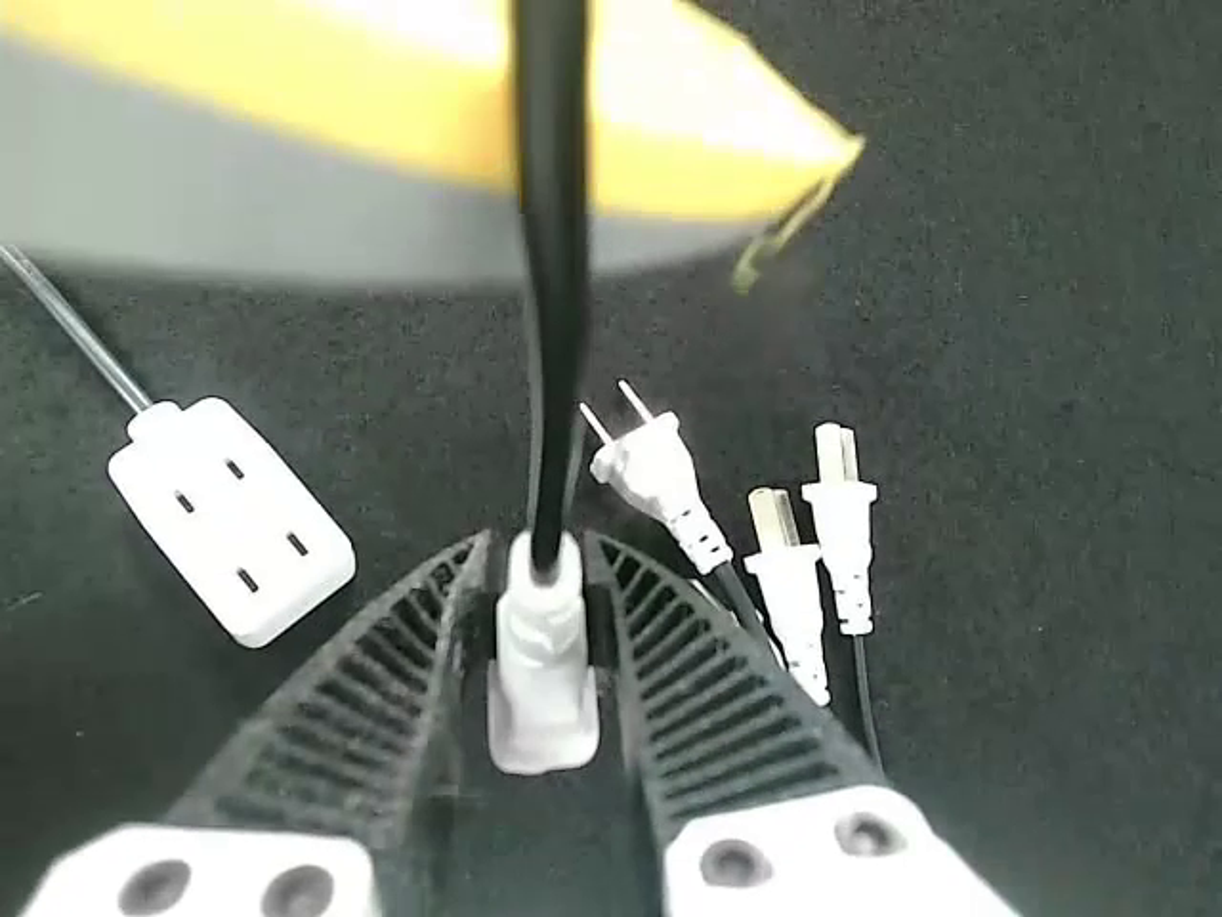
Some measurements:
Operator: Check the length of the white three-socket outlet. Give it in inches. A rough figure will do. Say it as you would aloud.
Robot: two inches
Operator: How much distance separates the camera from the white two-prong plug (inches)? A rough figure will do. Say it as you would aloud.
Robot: five inches
